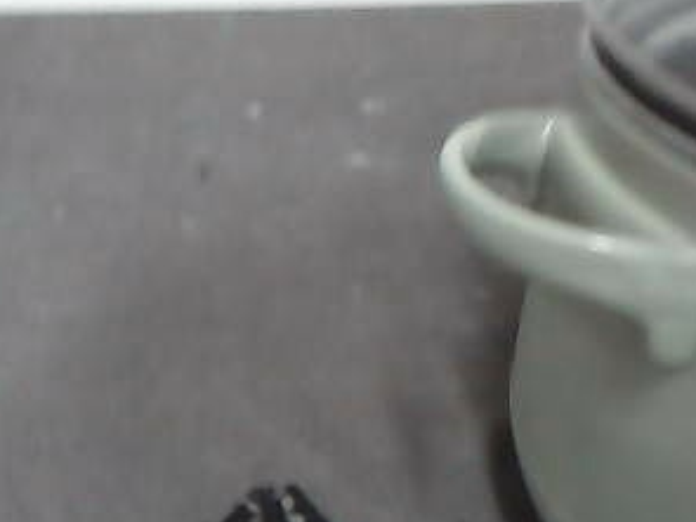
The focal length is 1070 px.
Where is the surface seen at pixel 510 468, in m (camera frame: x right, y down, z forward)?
(0.049, 0.063, 0.327)

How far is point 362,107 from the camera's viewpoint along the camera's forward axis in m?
0.58

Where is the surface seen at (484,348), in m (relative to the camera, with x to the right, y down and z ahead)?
(0.048, 0.031, 0.384)

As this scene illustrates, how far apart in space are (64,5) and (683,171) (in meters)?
0.61

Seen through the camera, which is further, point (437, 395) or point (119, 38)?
point (119, 38)

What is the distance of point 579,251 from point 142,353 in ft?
0.68

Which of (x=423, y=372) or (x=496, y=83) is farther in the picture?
(x=496, y=83)

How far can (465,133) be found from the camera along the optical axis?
0.792 feet

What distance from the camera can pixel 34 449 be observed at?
32.3cm

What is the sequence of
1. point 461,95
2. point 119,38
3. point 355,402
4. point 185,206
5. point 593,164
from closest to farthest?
1. point 593,164
2. point 355,402
3. point 185,206
4. point 461,95
5. point 119,38

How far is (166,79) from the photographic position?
2.013ft

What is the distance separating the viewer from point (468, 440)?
33.9cm

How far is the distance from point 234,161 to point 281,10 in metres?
0.25

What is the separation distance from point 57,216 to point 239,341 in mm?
126

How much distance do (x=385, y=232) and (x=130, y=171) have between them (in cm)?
13.1

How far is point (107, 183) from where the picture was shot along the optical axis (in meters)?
0.49

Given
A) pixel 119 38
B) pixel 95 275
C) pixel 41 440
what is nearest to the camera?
pixel 41 440

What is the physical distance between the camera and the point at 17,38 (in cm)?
67.4

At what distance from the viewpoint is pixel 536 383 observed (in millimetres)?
277

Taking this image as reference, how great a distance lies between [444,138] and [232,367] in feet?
0.75

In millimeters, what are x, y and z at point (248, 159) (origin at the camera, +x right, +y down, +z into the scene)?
(-48, -49, 519)

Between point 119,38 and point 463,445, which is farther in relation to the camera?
point 119,38

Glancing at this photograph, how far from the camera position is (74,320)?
0.39m
